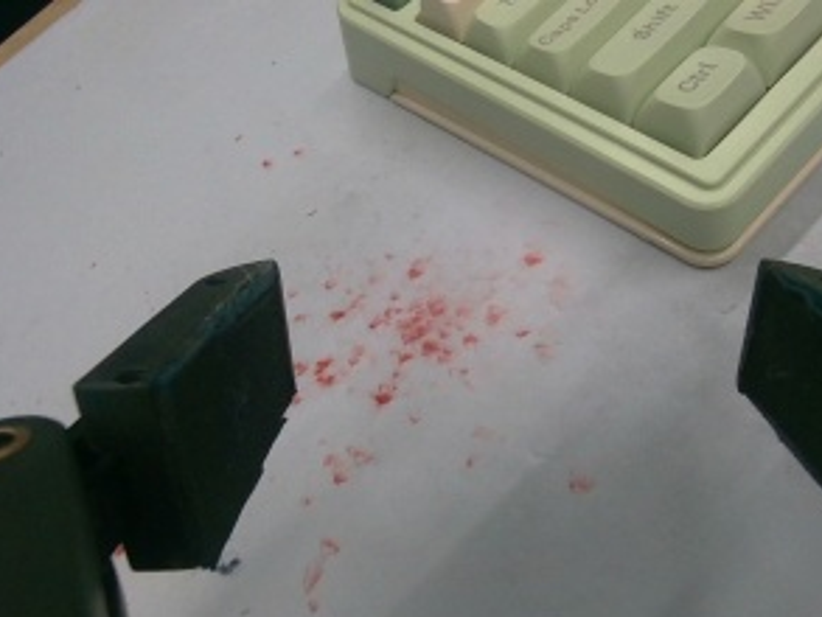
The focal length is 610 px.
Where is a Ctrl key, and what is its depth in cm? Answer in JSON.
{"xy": [713, 88], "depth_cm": 12.3}
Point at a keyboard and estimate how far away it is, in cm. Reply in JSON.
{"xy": [669, 105], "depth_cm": 12.5}
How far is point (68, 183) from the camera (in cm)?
24.3
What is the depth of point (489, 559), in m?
0.122
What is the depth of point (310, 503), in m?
0.141
